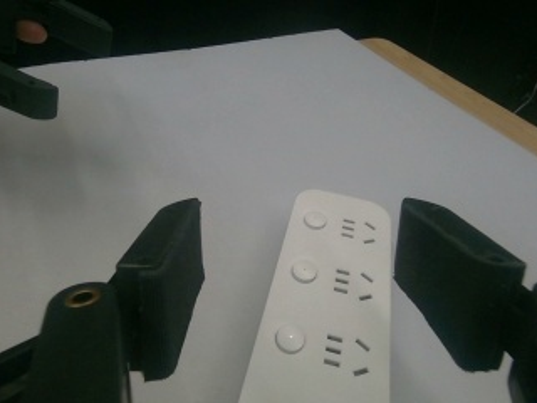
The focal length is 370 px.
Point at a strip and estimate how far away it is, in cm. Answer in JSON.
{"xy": [328, 294], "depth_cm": 20.6}
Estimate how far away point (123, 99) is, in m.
0.390
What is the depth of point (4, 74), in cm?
19.0
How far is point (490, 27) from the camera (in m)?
1.525
